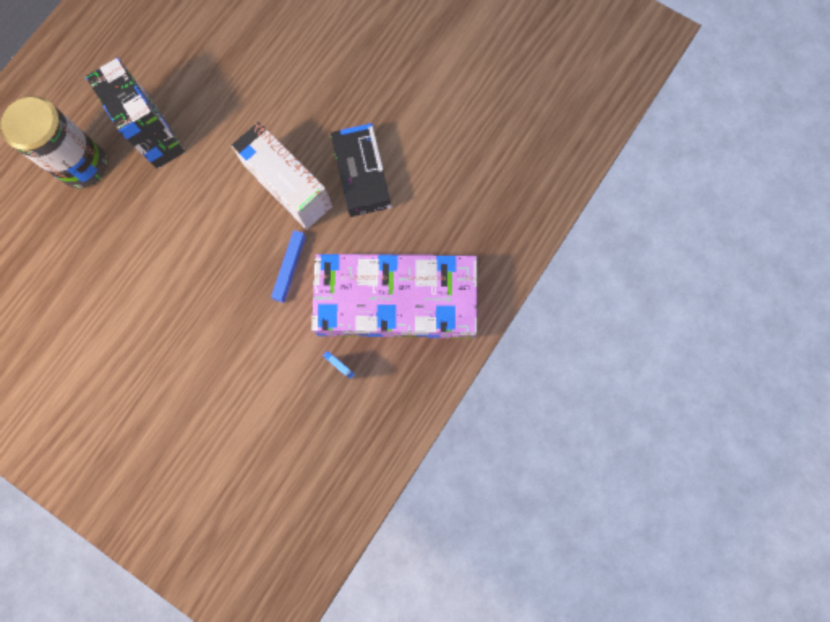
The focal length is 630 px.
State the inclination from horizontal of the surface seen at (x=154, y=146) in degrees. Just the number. 90
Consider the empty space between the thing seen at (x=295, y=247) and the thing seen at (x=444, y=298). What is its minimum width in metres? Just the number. 0.029
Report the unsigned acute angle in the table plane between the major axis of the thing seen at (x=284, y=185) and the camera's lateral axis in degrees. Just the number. 46
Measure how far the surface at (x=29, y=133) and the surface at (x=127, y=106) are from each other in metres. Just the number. 0.108
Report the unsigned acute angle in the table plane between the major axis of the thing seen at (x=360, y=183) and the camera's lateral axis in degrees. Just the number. 77
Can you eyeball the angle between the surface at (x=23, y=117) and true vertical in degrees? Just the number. 90
